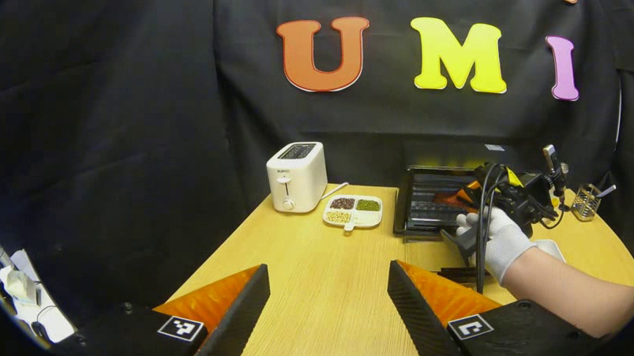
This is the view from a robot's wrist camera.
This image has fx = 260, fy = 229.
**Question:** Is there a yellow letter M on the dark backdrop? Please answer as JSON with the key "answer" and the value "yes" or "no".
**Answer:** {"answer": "yes"}

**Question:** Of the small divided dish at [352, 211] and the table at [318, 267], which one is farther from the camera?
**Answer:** the small divided dish

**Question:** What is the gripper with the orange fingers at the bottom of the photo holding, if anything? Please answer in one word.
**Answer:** Nothing

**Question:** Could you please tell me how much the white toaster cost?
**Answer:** Sorry, the photo doesn't show what the toaster cost, so I can't tell.

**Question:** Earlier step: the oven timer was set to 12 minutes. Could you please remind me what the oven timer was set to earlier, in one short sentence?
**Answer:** The oven timer was set to 12 minutes.

